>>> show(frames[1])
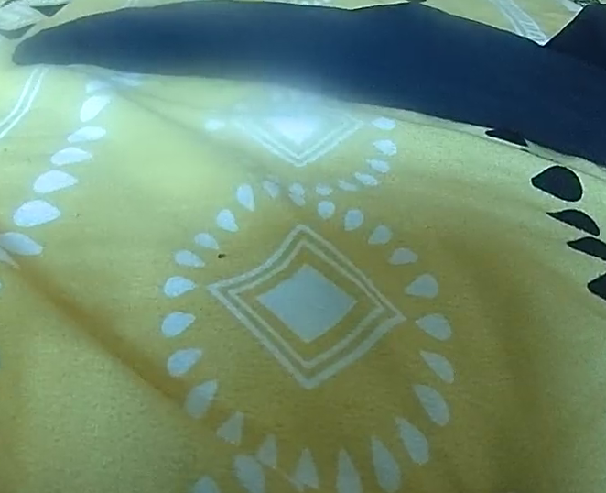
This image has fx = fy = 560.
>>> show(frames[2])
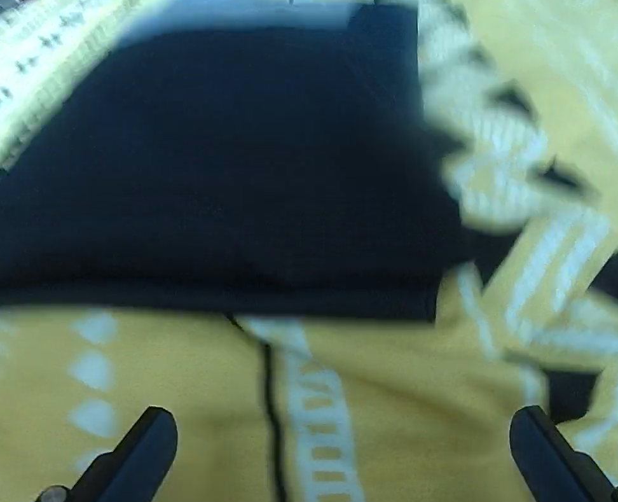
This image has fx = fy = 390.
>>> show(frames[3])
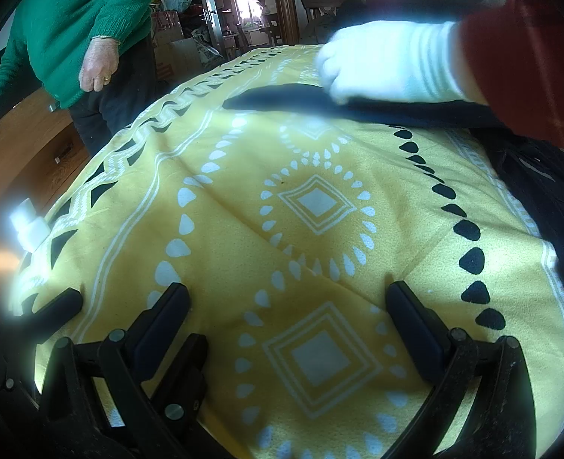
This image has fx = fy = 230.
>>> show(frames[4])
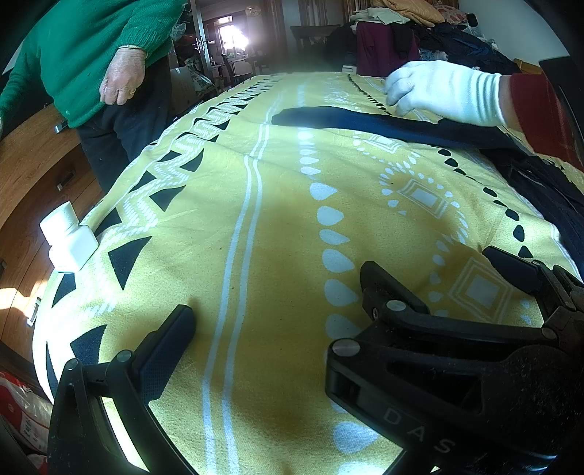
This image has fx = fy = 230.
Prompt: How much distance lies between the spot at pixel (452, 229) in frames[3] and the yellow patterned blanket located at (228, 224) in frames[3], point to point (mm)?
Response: 126

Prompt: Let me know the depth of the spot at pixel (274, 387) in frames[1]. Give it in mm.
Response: 117

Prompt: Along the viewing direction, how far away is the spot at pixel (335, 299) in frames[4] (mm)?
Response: 126

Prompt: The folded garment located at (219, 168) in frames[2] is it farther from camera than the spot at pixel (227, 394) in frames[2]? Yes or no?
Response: yes

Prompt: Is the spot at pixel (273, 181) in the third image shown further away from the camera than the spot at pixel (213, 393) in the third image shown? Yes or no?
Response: yes

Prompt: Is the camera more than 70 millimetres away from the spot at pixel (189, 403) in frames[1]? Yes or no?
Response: yes

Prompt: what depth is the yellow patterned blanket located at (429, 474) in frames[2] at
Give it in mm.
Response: 106

